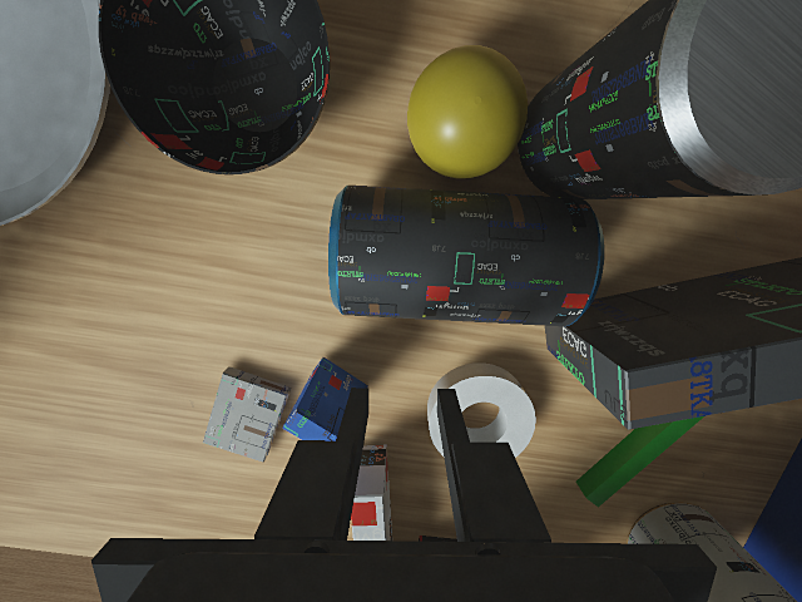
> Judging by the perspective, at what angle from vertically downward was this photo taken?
Approximately 15 deg.
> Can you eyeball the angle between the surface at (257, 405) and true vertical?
Approximately 90 deg.
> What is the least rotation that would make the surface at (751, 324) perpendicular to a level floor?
Approximately 0 deg.
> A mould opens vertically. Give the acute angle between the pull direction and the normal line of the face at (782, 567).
Approximately 90 deg.
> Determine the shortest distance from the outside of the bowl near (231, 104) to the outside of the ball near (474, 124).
Approximately 1.5 inches.
